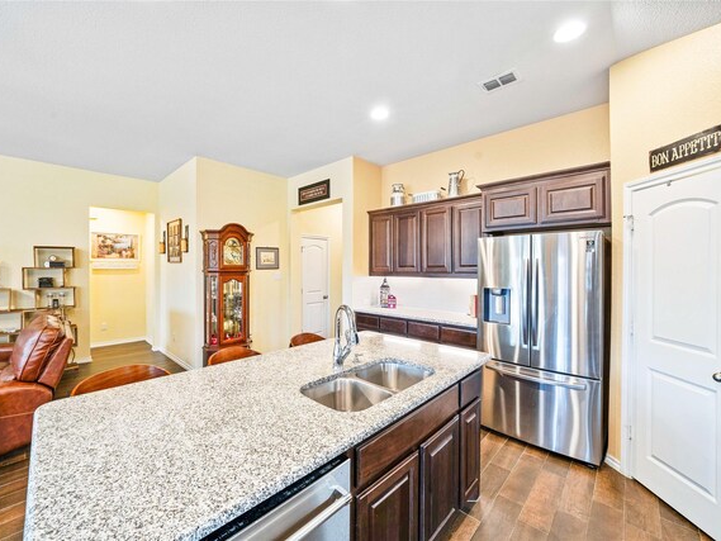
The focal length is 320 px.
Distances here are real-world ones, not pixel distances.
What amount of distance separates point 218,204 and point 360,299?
2338mm

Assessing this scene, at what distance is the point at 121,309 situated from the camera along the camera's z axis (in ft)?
19.6

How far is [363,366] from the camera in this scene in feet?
6.00

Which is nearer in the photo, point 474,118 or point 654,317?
point 654,317

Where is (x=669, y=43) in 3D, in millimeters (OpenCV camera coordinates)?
(1975, -1457, 2165)

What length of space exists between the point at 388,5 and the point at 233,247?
3318mm

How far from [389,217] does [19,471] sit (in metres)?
4.07

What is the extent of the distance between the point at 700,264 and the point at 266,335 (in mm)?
4623

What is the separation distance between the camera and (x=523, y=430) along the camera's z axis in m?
2.72

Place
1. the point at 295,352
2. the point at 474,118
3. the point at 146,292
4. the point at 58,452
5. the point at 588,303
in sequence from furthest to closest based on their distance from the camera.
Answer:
1. the point at 146,292
2. the point at 474,118
3. the point at 588,303
4. the point at 295,352
5. the point at 58,452

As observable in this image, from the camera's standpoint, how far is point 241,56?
2.19m

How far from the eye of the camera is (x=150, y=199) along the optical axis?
5.37 m

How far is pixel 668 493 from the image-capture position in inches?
81.8

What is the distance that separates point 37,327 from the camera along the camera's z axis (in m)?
2.72

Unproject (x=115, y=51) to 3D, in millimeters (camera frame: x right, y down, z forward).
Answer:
(-1647, -1470, 2094)

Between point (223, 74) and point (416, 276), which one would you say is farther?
point (416, 276)

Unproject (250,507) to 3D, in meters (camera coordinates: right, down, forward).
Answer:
(-0.27, 0.57, 0.77)

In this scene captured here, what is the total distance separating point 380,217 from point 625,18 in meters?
2.77

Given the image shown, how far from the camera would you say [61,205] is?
4.51 metres

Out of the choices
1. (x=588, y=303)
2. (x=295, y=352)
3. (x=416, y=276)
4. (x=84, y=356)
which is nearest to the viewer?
(x=295, y=352)

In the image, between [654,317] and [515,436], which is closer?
[654,317]

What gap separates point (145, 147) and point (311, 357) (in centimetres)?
358

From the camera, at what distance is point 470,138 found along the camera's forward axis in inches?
146
